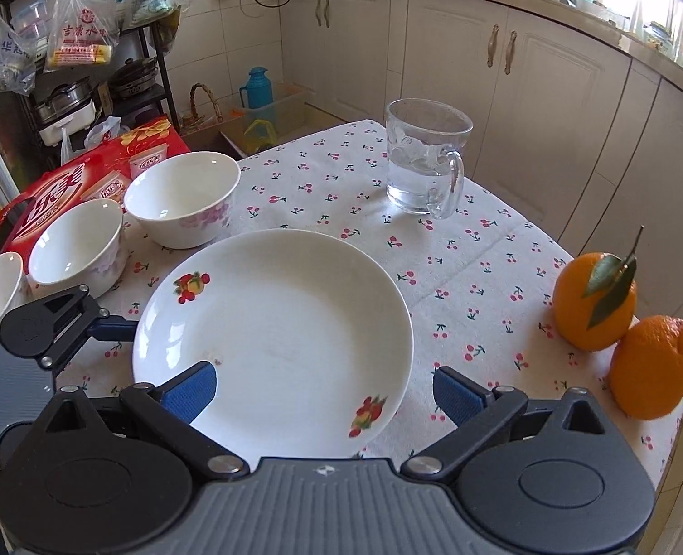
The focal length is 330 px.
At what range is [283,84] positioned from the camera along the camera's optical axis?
5.401 ft

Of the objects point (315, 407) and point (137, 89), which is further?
point (137, 89)

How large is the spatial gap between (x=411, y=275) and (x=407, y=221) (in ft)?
0.235

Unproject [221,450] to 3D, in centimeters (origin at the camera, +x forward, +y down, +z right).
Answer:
(6.0, 3.6, -2.4)

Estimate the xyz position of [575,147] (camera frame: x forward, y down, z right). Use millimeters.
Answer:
(734, -371, 663)

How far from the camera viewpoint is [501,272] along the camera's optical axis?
28.9 centimetres

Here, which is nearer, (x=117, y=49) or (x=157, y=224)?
(x=157, y=224)

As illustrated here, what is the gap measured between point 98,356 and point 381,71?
133.9cm

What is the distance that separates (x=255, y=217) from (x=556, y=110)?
2.956 feet

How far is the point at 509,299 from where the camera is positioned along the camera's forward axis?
27.0cm

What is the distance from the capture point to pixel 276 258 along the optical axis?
0.264 meters

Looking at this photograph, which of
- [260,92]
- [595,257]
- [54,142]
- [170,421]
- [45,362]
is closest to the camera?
[170,421]

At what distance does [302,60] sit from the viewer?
148.1cm

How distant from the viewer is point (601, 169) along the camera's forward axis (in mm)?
695

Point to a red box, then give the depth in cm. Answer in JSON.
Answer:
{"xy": [65, 182], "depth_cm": 44.7}

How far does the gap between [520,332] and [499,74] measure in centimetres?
92.3

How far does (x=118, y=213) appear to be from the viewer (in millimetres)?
254

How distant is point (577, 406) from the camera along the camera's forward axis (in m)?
0.074
